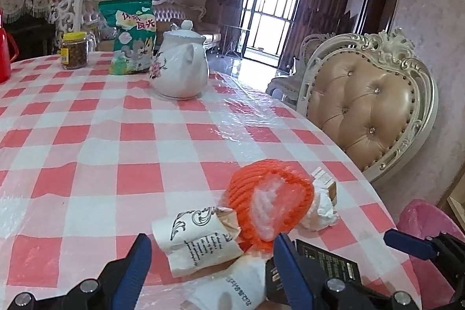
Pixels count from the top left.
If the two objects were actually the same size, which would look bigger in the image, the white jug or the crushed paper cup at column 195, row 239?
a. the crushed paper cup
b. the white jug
a
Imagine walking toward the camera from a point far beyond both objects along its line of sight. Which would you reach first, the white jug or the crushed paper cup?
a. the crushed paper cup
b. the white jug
b
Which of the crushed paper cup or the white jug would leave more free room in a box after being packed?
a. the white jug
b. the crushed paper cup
b
